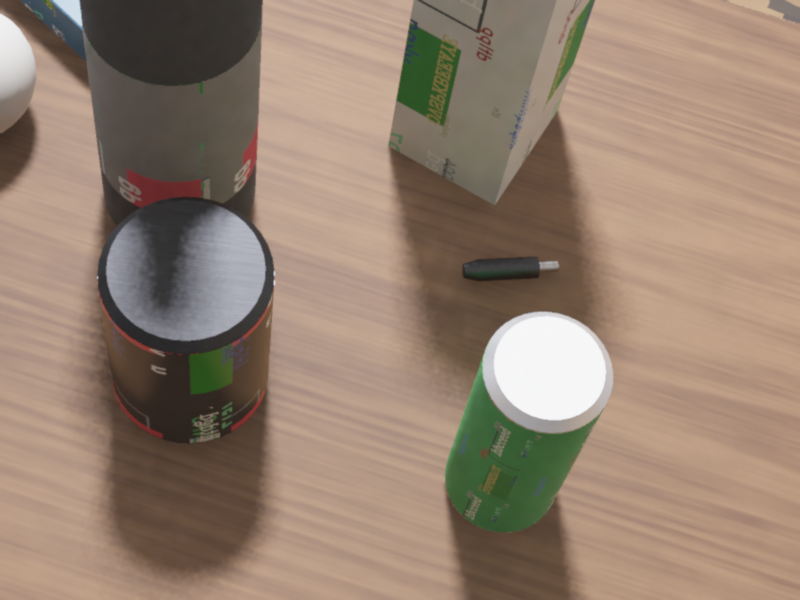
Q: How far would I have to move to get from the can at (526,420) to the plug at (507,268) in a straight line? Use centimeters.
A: 17.9cm
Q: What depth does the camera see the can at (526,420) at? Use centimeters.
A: 65.3cm
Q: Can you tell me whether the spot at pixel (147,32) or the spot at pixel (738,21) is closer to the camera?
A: the spot at pixel (147,32)
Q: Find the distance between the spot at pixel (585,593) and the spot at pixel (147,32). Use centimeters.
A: 32.2cm
